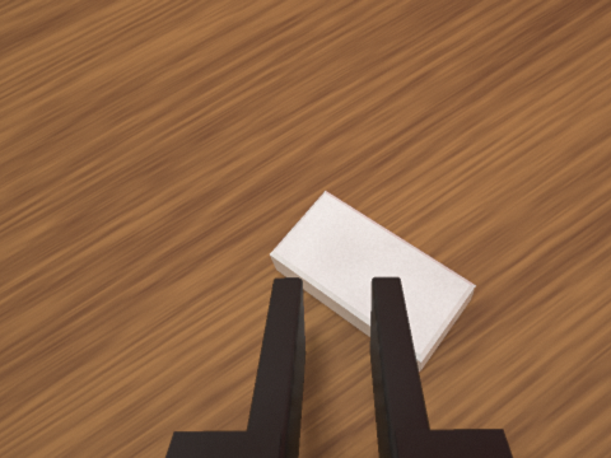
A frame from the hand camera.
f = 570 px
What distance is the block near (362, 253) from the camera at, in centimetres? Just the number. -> 16.8
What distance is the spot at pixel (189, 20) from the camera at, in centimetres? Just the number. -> 24.4
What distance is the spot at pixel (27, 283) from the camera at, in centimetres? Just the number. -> 19.6
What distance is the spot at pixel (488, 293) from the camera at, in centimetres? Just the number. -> 17.2
